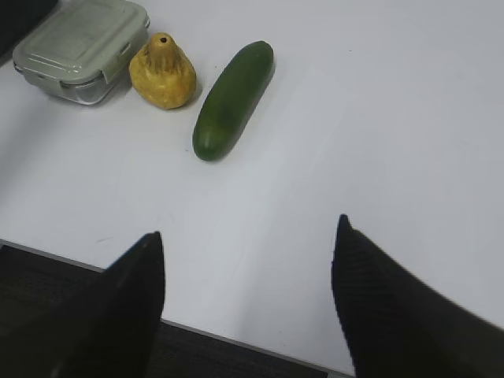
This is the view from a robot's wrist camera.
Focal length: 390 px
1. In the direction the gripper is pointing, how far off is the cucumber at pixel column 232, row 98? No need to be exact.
0.31 m
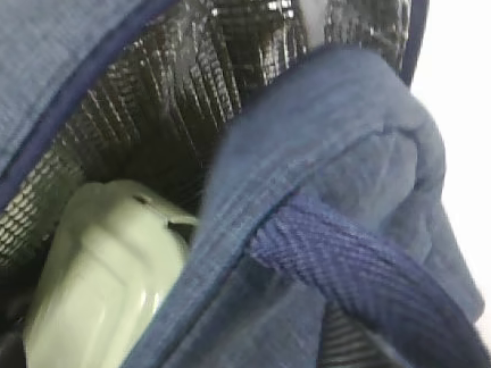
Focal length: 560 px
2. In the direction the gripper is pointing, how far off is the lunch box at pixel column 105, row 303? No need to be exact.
0.07 m
